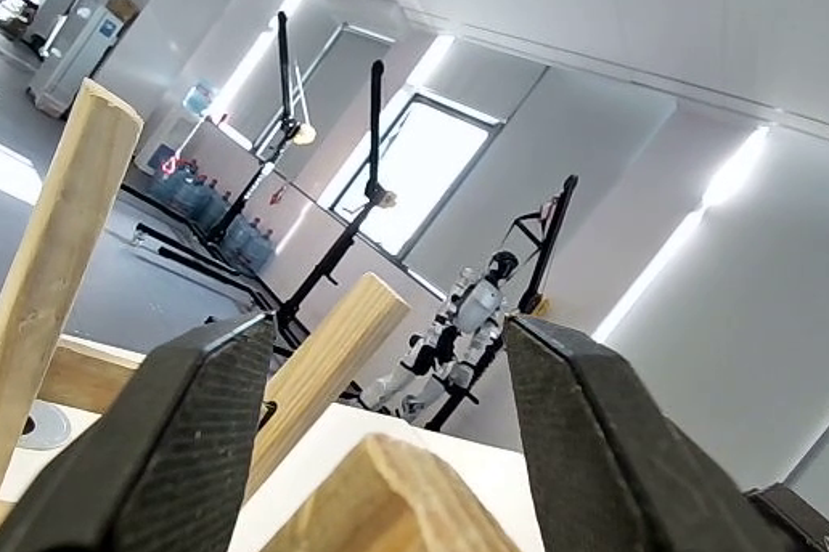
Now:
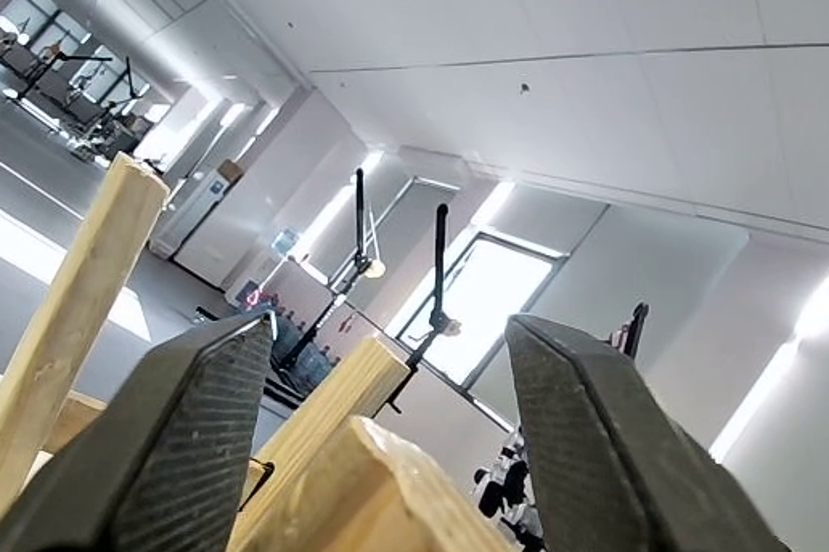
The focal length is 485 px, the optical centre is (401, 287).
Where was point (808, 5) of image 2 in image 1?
out of view
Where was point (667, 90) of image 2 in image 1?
out of view
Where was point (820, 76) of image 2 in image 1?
out of view
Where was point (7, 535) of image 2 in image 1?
on the gripper
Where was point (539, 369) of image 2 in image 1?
on the gripper
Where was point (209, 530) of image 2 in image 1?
on the gripper
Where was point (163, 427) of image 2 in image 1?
on the gripper
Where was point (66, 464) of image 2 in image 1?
on the gripper
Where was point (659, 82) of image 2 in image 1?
out of view
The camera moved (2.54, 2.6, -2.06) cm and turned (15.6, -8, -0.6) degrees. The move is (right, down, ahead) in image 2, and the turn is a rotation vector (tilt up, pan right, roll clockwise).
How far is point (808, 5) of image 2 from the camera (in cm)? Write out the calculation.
Same point in image 1: out of view, so can't triangulate
Depth ≈ 160.9 cm
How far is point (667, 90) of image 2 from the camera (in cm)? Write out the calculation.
Same point in image 1: out of view, so can't triangulate
Depth ≈ 228.5 cm
